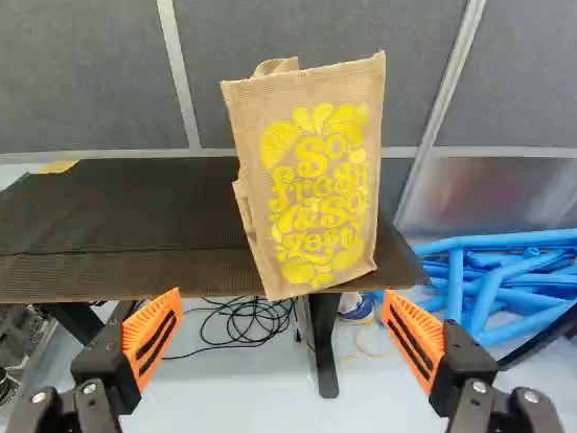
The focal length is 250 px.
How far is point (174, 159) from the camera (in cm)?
92.8
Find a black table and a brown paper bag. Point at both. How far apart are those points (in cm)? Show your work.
Black table: at (74, 235), depth ~ 56.6 cm
Brown paper bag: at (320, 179), depth ~ 34.9 cm
Difference in the image plane ~ 53.7 cm
Depth difference = 56.6 - 34.9 = 21.7 cm
Total distance = sqrt(difference in the image plane**2 + depth difference**2) = sqrt(53.7**2 + 21.7**2) = 57.9 cm
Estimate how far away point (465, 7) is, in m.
0.762
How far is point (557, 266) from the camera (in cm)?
123.8
